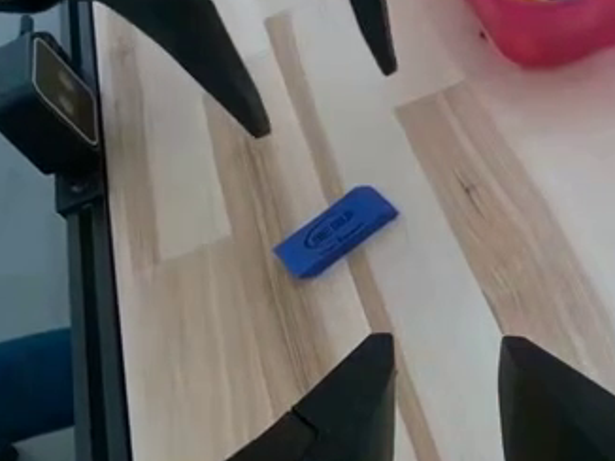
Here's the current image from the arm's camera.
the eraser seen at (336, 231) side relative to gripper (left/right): Left
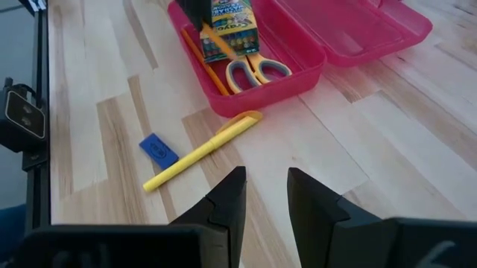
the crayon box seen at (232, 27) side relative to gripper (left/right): Left
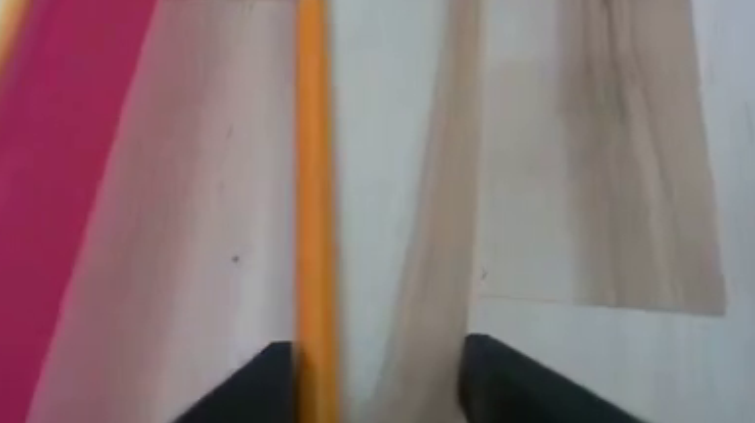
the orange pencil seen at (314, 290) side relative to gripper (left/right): Left
